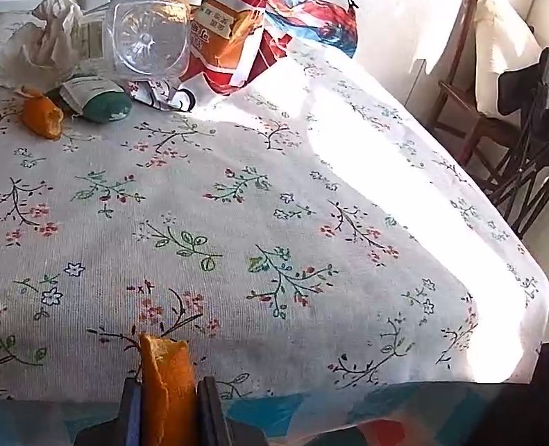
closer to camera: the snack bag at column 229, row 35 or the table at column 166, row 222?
table

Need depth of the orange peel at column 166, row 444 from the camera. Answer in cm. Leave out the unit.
9

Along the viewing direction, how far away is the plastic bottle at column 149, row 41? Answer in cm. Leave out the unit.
25

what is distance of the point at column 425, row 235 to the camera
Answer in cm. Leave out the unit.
30

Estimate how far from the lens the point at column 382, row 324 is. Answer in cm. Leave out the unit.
22

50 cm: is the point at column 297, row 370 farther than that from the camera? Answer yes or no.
no

